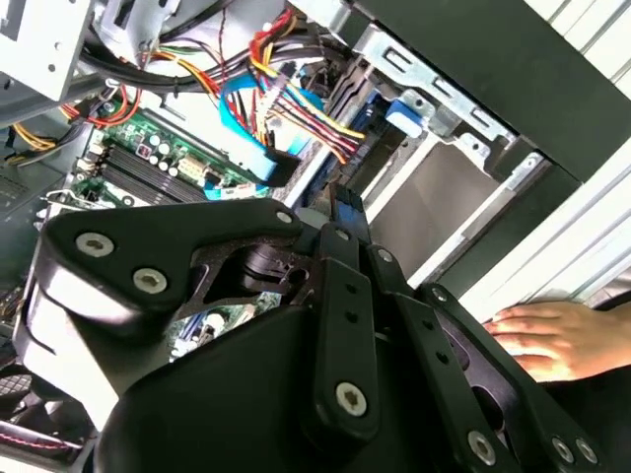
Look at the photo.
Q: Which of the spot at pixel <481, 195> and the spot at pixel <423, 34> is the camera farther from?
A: The spot at pixel <481, 195>.
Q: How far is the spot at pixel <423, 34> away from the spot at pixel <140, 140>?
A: ~0.257 m.
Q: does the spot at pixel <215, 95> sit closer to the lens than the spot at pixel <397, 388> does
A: No.
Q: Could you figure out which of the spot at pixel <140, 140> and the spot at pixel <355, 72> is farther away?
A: The spot at pixel <140, 140>.
